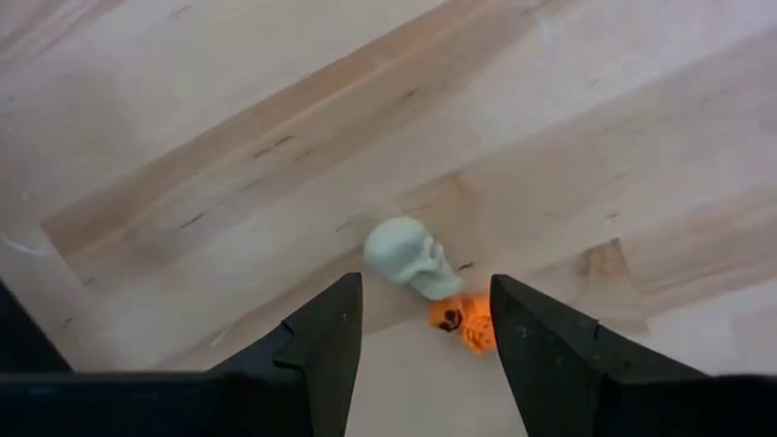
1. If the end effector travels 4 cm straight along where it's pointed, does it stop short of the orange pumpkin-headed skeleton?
No.
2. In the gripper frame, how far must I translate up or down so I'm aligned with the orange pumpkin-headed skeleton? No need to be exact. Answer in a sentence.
In the wrist camera image, the vertical offset of the orange pumpkin-headed skeleton from the gripper's pointing line is 2 cm down.
